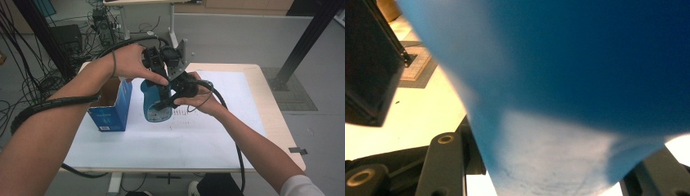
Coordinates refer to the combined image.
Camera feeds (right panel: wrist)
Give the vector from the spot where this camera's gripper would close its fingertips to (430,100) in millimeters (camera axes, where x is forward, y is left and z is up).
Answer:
(1153, 627, -3)

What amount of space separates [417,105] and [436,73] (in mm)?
332

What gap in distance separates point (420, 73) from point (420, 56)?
0.24m

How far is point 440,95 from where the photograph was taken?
128.6 cm

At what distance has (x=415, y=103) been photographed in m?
1.25

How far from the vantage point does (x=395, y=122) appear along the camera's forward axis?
1144mm

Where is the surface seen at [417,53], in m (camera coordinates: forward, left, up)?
(1.630, 0.920, 0.416)

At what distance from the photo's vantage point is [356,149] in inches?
40.49

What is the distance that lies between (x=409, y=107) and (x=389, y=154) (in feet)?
3.00

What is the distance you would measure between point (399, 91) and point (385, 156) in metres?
1.08

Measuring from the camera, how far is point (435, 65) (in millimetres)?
1512

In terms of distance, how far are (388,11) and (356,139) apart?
6.094ft

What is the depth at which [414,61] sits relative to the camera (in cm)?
155.2

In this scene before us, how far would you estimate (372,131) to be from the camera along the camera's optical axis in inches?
43.34

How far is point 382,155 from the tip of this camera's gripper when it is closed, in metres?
0.47

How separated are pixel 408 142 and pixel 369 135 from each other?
28.1 cm

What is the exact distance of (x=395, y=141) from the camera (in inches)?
41.35

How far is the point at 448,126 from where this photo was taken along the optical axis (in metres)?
1.11

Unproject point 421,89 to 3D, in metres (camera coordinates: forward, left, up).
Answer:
(1.336, 0.721, 0.068)

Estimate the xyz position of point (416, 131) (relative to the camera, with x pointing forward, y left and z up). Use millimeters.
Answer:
(1086, 622, -206)

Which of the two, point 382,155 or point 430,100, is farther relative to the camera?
point 430,100
